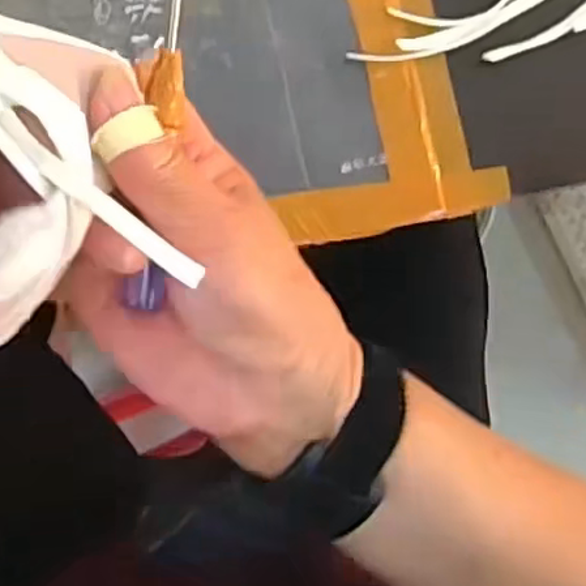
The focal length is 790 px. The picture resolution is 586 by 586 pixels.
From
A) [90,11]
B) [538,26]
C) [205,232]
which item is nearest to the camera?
[205,232]

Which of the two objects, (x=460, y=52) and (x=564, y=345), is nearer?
(x=460, y=52)

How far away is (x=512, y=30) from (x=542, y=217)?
2.750 feet

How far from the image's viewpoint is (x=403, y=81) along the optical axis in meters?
0.388

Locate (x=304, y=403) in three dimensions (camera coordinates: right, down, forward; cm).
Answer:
(0.3, 3.6, 26.7)

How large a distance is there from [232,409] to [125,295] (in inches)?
2.08

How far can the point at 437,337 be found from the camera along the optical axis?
0.592 m

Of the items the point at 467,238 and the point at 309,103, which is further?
the point at 467,238

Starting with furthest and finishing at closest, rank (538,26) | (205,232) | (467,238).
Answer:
1. (467,238)
2. (538,26)
3. (205,232)

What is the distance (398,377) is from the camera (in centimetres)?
29.5

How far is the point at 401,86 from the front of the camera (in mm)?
388

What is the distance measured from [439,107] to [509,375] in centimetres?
88.0

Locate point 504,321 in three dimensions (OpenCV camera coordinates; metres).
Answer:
(0.303, 0.039, 1.216)

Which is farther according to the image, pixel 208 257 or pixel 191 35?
pixel 191 35

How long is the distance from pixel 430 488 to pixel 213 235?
117 mm

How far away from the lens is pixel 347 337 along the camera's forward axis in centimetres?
27.7

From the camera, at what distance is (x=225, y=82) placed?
14.63 inches

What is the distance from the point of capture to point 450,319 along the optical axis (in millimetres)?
606

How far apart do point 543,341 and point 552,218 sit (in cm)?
17.7

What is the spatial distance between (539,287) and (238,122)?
91.7 cm

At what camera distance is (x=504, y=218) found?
119.3cm

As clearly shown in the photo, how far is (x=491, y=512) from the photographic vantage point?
0.295 meters

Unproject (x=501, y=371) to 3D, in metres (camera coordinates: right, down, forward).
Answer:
(0.297, 0.110, 1.212)
